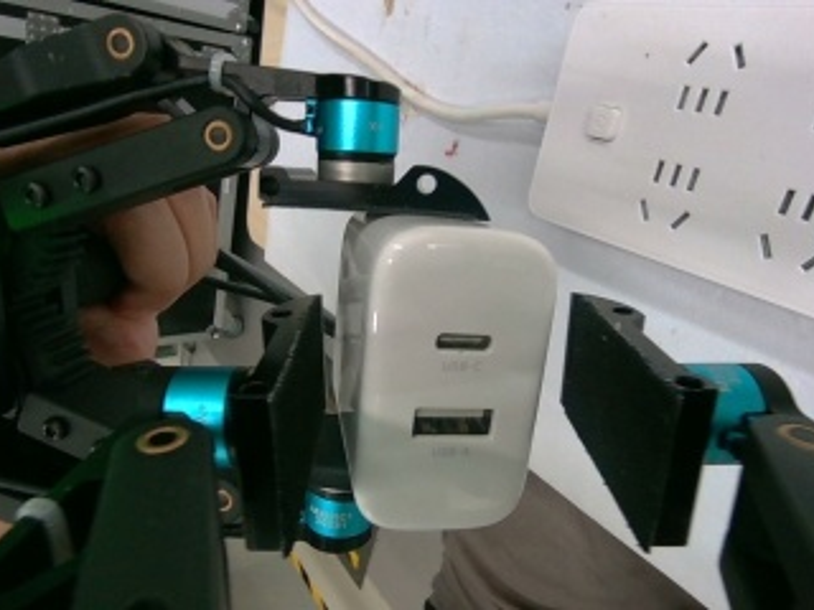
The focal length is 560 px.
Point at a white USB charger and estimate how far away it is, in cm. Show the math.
Position in the image: (448, 382)
Opposite edges: (432, 529), (451, 220)
Size in the image = √((451 - 432)² + (529 - 220)²) = 310 px
Real size ≈ 3.9 cm
Distance = focal length · real size / size in the image = 560 · 3.9 / 310 = 7.0 cm
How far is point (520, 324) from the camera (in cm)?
6.5
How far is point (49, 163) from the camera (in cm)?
8.2
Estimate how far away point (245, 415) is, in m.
0.087
